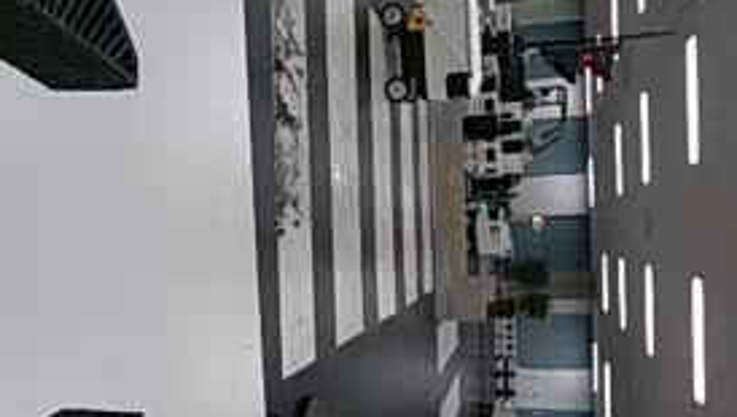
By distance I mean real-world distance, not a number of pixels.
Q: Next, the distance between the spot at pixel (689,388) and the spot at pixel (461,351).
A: around 3.36 m
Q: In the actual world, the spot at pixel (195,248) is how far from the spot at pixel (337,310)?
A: around 2.76 m
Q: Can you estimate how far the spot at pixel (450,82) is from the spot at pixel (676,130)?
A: around 3.53 m
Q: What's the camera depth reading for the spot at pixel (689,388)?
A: around 6.09 m
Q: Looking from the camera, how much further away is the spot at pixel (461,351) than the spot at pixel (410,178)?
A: around 3.41 m
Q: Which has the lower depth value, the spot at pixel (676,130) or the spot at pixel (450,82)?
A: the spot at pixel (450,82)
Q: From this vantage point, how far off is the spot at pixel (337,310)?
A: around 3.21 m
